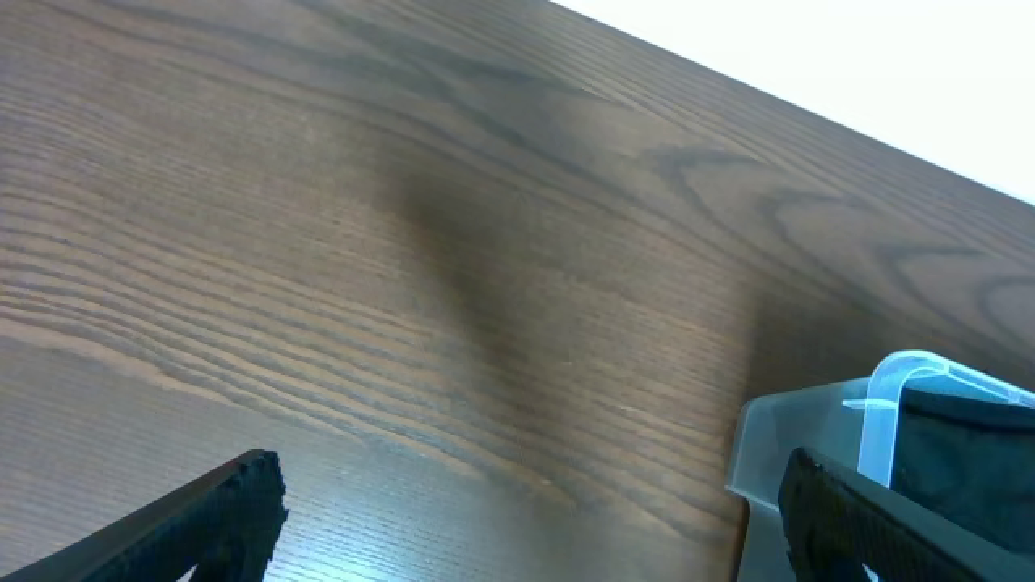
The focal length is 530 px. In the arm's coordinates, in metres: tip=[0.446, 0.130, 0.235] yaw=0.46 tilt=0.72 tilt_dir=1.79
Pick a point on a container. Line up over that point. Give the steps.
Container: at (835, 419)
Going straight down, the gripper lands at: (435, 437)
Gap right in the picture: about 0.194 m
Gap up in the picture: about 0.012 m
Picture right, in the arm's axes = (cos(yaw), sin(yaw)) = (cos(0.46), sin(0.46)) = (0.896, 0.444)
Picture up, in the arm's axes = (-sin(yaw), cos(yaw)) = (-0.444, 0.896)
Move = gap right * picture right + gap up * picture up = 0.194 * (0.896, 0.444) + 0.012 * (-0.444, 0.896) = (0.168, 0.097) m
Goal = tip + move = (0.446, 0.130) + (0.168, 0.097) = (0.614, 0.227) m
Distance to move = sqrt(0.168^2 + 0.097^2) = 0.194 m
Lined up before the move (within 0.02 m)? 0.194 >= 0.02, so no
